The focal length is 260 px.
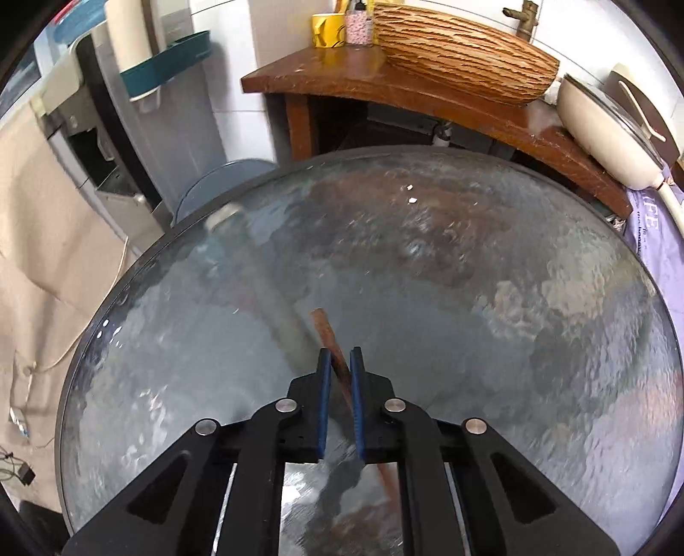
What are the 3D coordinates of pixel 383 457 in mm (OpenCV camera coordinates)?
(12, 50, 65)

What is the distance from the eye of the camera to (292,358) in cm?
13.5

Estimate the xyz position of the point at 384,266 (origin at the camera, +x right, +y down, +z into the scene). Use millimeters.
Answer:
(26, -13, 161)

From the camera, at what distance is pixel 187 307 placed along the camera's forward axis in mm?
146

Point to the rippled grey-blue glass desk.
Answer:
(513,300)

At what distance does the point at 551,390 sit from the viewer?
12.2 centimetres

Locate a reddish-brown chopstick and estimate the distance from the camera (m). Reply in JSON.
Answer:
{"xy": [328, 338], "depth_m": 0.127}

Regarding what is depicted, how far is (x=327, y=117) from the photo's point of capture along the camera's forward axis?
1.652 ft

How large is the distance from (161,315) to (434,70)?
490mm

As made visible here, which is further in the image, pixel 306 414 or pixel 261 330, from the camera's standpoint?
pixel 261 330

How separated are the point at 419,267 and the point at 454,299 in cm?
3.0

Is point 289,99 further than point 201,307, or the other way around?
point 289,99

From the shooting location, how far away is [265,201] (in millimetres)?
185

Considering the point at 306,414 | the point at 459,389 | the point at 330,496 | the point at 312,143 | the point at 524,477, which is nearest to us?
the point at 524,477

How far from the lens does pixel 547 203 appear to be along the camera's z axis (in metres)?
0.201

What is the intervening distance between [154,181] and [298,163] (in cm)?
46.1

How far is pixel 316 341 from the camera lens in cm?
14.0

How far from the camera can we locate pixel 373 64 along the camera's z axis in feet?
1.218

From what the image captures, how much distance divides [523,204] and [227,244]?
25.8 cm
